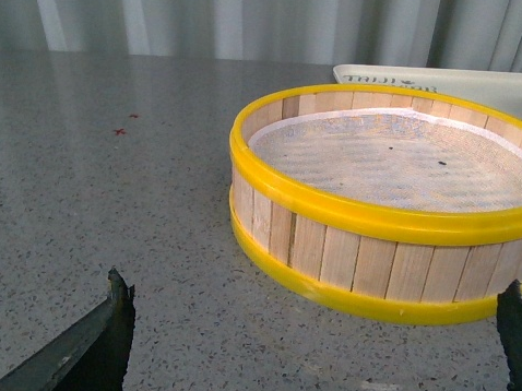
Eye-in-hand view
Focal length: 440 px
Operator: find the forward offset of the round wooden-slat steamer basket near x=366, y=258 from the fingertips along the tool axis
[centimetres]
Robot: About 9.9 centimetres along the axis.
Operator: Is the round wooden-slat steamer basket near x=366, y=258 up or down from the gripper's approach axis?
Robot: It's down in the gripper's frame.
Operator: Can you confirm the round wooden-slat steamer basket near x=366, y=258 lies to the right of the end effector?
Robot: Yes.
